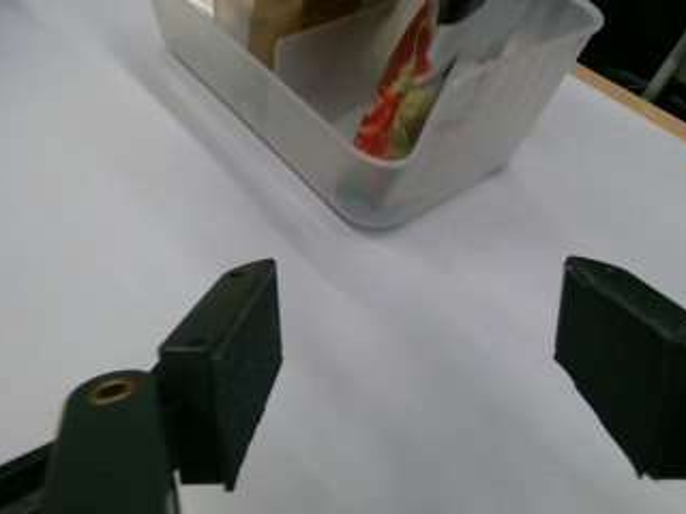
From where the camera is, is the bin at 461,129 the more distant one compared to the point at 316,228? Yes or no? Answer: No.
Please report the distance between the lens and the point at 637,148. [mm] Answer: 313
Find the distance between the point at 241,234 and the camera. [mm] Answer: 224
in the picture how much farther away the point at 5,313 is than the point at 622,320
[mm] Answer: 112
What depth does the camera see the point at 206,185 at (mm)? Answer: 241
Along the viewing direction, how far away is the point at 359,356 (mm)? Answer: 191
